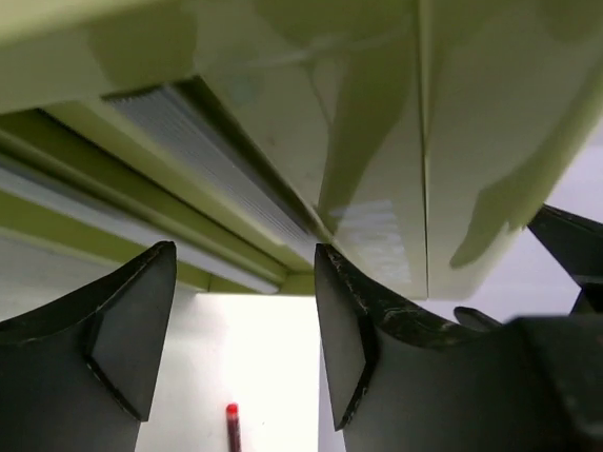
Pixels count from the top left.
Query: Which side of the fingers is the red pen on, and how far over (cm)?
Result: left: 1.9
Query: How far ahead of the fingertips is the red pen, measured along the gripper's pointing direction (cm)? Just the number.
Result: 1.3
